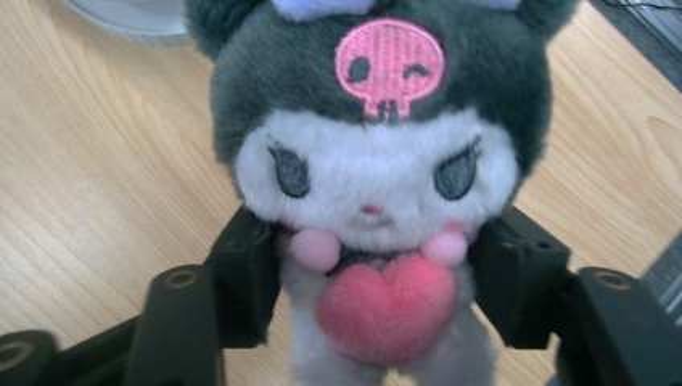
The width of the puffy pink heart @ 385,311 is 2.0 cm.
The span of the pink stitched skull from edge to edge is 1.8 cm.
Seen from the camera, the pink stitched skull lies at a depth of 6.4 cm.
